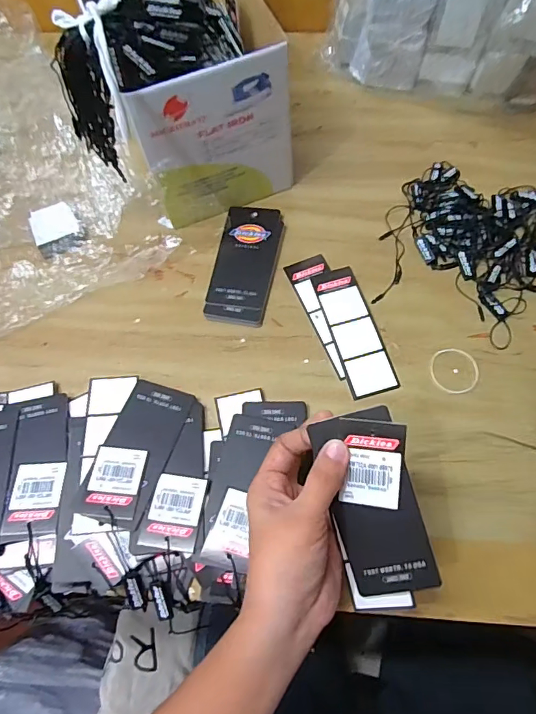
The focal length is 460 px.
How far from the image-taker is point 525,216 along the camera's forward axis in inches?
16.38

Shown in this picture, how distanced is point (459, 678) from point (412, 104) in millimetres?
633

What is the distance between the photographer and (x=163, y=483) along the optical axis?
327 mm

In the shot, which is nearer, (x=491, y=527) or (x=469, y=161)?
(x=491, y=527)

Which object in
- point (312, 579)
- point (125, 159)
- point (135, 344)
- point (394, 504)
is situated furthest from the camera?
point (125, 159)

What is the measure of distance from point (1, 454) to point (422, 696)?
505 mm

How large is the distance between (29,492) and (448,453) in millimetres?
304

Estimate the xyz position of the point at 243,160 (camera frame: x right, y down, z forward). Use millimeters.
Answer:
(-21, -171, 414)

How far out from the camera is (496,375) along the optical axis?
1.174 ft

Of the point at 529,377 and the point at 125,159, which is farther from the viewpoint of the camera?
the point at 125,159

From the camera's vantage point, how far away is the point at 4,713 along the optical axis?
668 mm

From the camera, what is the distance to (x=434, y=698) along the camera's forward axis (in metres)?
0.491

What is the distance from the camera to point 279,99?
380mm

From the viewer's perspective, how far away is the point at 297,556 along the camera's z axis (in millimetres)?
234

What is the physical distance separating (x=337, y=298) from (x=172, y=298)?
0.145m

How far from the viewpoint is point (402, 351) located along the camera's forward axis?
37.3cm

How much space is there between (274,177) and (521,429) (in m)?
0.307

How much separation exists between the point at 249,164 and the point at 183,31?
11.0cm

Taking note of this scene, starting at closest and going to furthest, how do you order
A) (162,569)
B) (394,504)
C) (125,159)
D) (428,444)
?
(394,504) → (162,569) → (428,444) → (125,159)

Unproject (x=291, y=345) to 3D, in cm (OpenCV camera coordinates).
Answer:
(2.0, -0.8, 38.4)

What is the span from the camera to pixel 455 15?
16.61 inches

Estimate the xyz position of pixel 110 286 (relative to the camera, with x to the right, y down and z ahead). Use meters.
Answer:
(-0.142, -0.062, 0.428)

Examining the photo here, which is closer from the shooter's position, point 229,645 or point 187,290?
point 229,645
